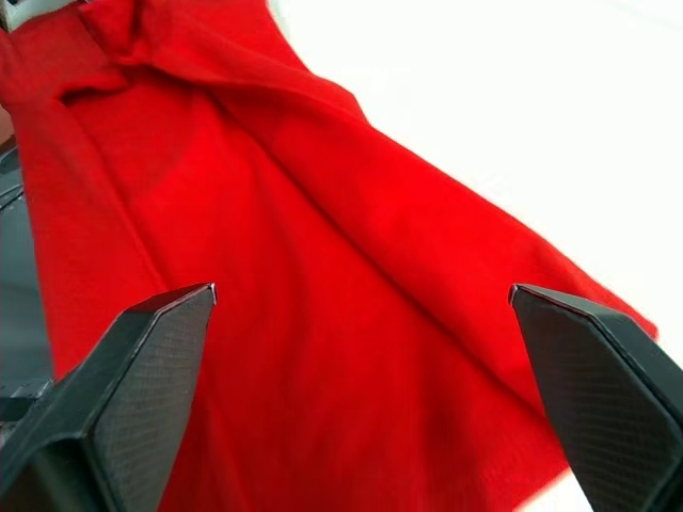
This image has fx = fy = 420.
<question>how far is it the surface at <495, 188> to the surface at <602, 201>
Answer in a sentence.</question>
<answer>The direct distance between the surface at <495, 188> and the surface at <602, 201> works out to 1.8 in.</answer>
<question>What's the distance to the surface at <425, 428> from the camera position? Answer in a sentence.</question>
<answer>The camera's distance to the surface at <425, 428> comes out to 5.0 in.</answer>
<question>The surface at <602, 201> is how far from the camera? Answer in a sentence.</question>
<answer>The surface at <602, 201> has a depth from the camera of 7.1 in.</answer>
